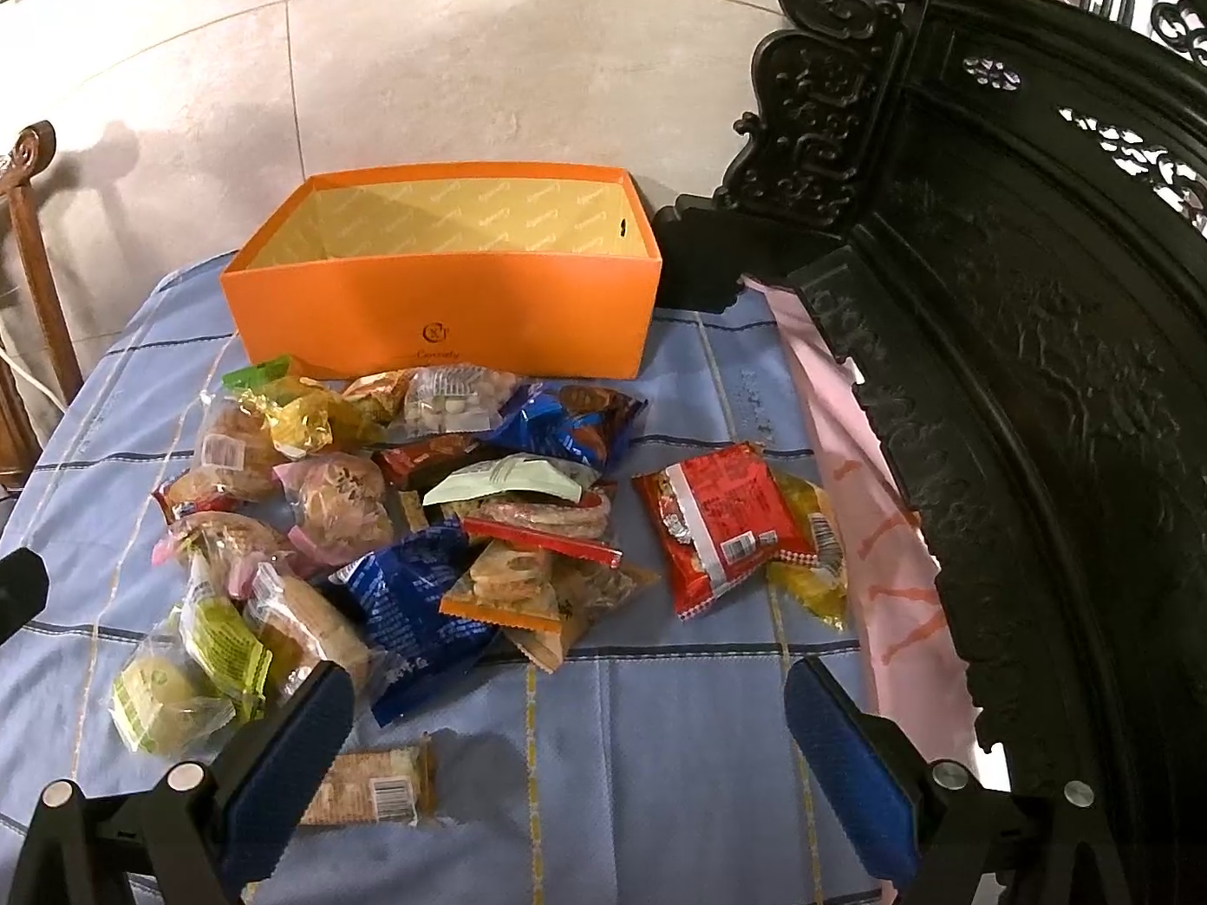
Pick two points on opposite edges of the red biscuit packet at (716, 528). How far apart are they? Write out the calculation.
Physical span ~ 7.9 cm
Edges: (663, 547), (785, 504)
Span in the image = sqrt((785 - 663)**2 + (547 - 504)**2) = 129 px
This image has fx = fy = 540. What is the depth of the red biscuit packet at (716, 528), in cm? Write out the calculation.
Depth = focal length * physical span / span in the image = 540 * 7.9 / 129 = 33.1 cm
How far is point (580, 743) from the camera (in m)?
0.270
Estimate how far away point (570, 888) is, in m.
0.224
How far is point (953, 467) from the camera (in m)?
0.302
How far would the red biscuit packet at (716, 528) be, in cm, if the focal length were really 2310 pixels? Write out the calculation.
Depth = focal length * physical span / span in the image = 2310 * 7.9 / 129 = 141.5 cm
